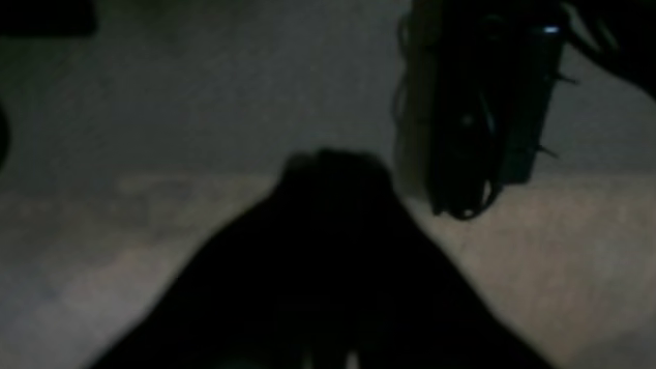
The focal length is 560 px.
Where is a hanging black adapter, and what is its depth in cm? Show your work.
Position in the image: (490, 85)
Edges: (436, 64), (560, 78)
Span in pixels = sqrt((560 - 436)^2 + (78 - 64)^2) = 125 px
Actual span: about 12.0 cm
Depth = focal length * actual span / span in pixels = 560 * 12.0 / 125 = 53.8 cm
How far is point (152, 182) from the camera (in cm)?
76.1
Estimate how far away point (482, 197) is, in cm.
67.4
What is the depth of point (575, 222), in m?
0.75
